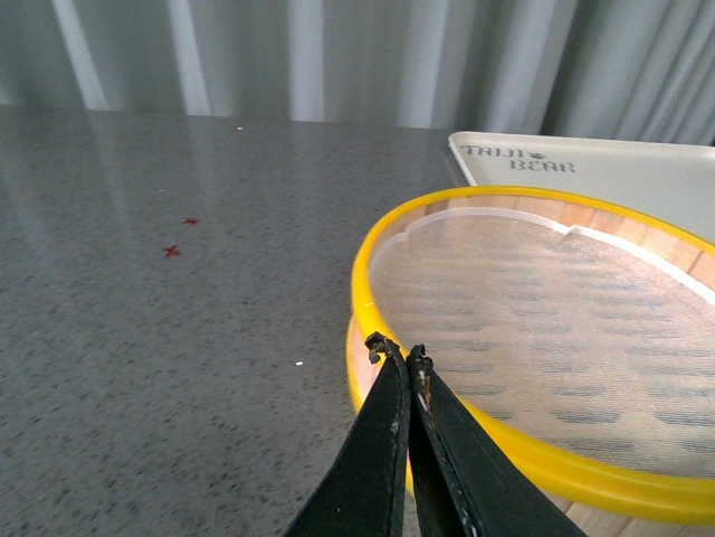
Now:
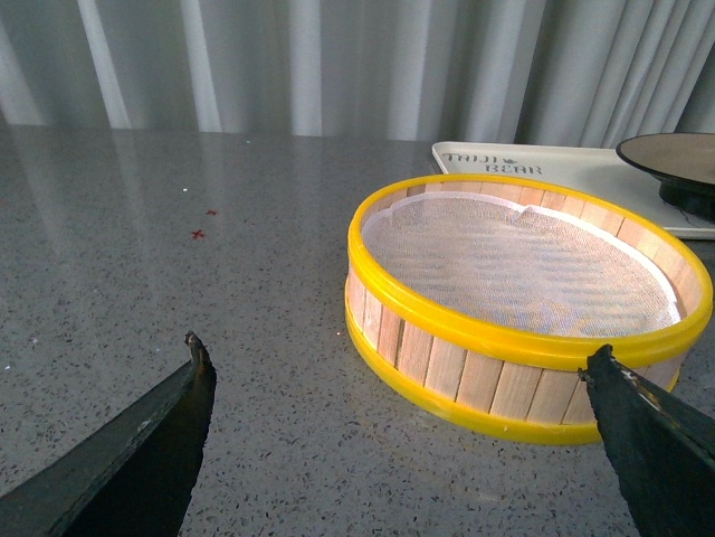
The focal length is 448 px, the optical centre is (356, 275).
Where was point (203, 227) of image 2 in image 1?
[179, 242]
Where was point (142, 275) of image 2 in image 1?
[98, 310]
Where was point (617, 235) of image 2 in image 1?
[689, 271]
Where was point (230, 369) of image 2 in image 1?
[196, 459]
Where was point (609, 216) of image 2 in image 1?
[680, 247]
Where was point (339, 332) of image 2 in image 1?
[338, 399]
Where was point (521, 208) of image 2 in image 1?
[564, 229]
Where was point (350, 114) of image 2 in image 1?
[355, 98]
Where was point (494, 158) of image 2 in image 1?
[519, 152]
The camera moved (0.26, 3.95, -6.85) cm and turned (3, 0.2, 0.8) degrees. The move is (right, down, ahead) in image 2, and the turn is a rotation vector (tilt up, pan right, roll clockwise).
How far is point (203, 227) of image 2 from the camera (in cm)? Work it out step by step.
In image 1: (179, 242)
Lens distortion: small
With the camera's turn undone = (179, 242) rotated by (-3, -0.2, -0.8) degrees = (177, 268)
Disparity in y = 268 - 227 = 41 px
Pixels from centre = 268 - 275 = -7 px
Depth = (focal length × move down - pixels from centre × move ahead) / disparity = (448 × 3.95 - (-7) × (-6.85)) / 41 = (1769.6 - 47.95) / 41 = 1721.65 / 41 = 42.0 cm
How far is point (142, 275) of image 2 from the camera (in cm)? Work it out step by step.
In image 1: (98, 310)
Lens distortion: small
With the camera's turn undone = (98, 310) rotated by (-3, -0.2, -0.8) degrees = (95, 337)
Disparity in y = 337 - 275 = 62 px
Pixels from centre = 337 - 275 = 62 px
Depth = (focal length × move down - pixels from centre × move ahead) / disparity = (448 × 3.95 - 62 × (-6.85)) / 62 = (1769.6 - (-424.7)) / 62 = 2194.3 / 62 = 35.4 cm
